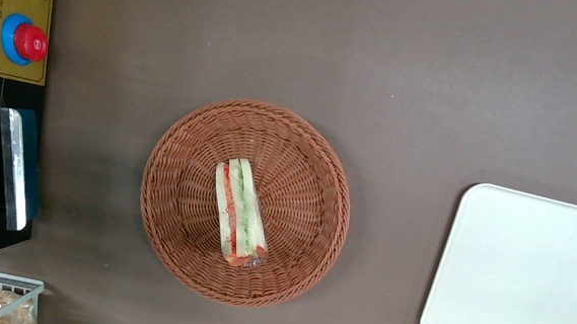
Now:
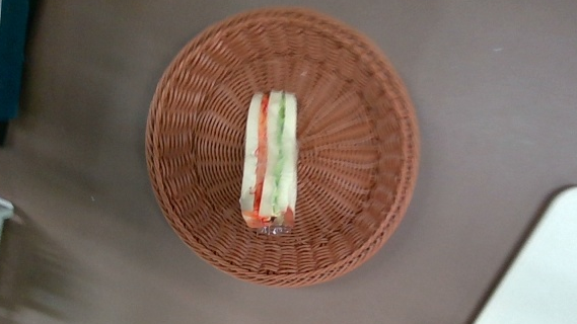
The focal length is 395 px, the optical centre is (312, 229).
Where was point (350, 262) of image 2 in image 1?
[315, 276]
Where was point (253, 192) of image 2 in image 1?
[229, 240]
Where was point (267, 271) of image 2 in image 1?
[254, 295]
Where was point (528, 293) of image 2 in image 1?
[461, 271]
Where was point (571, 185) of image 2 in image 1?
[473, 184]
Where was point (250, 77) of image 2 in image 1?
[213, 150]
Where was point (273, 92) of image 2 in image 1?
[231, 160]
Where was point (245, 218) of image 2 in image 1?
[228, 259]
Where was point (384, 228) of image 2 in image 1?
[335, 245]
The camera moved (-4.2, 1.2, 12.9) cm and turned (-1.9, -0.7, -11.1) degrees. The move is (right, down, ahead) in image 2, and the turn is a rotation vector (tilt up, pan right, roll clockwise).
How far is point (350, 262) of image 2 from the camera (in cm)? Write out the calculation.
Same point in image 1: (315, 276)
Lens distortion: small
With the camera's turn undone = (315, 276) rotated by (1.9, 0.7, 11.1) degrees = (312, 263)
Disparity in x = 312 - 350 = -38 px
Pixels from centre = 312 - 312 = 0 px
Depth = (focal length * move right - pixels from centre * move ahead) / disparity = (395 * (-4.2) - 0 * 12.9) / (-38) = (-1659 - 0) / (-38) = -1659 / (-38) = 43.7 cm
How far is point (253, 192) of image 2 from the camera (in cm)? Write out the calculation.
Same point in image 1: (229, 240)
Lens distortion: small
With the camera's turn undone = (229, 240) rotated by (1.9, 0.7, 11.1) degrees = (235, 211)
Disparity in y = 211 - 192 = 19 px
Pixels from centre = 211 - 229 = -18 px
Depth = (focal length * move down - pixels from centre * move ahead) / disparity = (395 * 1.2 - (-18) * 12.9) / 19 = (474 - (-232.2)) / 19 = 706.2 / 19 = 37.2 cm
